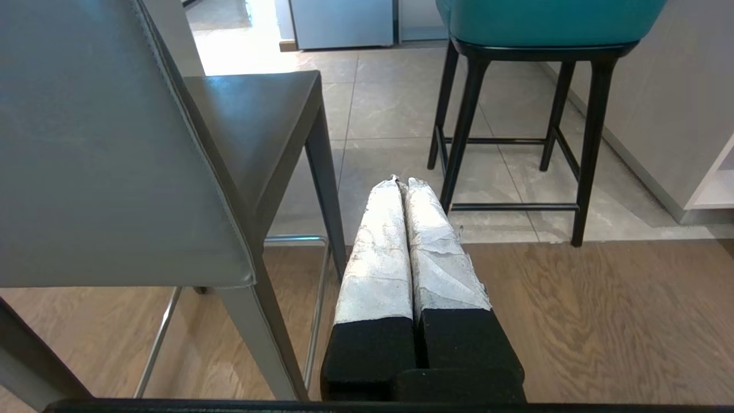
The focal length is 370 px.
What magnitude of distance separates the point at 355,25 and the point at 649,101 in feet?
5.692

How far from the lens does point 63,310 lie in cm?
99.0

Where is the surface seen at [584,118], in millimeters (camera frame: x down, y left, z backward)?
(-399, -944, -1595)

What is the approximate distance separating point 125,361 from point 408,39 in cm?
234.1

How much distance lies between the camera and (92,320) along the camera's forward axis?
3.153 ft

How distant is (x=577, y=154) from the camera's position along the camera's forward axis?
1.408 metres

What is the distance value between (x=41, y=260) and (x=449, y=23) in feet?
2.599

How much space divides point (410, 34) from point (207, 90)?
7.149 feet

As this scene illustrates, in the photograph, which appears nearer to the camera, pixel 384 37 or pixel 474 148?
pixel 474 148

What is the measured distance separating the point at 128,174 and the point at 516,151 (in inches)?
55.62

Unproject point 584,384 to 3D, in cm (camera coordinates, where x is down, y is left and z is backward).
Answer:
(36.8, -46.3, -77.9)

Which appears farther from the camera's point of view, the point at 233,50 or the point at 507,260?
the point at 233,50

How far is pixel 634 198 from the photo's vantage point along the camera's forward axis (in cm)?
119.4

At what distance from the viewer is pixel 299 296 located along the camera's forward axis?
3.252 feet

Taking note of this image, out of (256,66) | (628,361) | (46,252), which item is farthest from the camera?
(256,66)

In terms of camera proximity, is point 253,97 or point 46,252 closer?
point 46,252

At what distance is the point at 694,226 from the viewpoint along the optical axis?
108.7 centimetres

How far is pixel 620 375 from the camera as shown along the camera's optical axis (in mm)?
786

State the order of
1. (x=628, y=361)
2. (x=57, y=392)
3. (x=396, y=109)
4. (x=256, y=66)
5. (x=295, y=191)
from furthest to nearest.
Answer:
(x=256, y=66), (x=396, y=109), (x=295, y=191), (x=628, y=361), (x=57, y=392)

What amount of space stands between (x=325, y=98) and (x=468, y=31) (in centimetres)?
123.7

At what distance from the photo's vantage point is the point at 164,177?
25.8 centimetres

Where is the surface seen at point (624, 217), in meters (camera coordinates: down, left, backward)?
(0.021, -0.794, -1.131)

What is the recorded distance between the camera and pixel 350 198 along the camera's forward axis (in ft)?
4.203
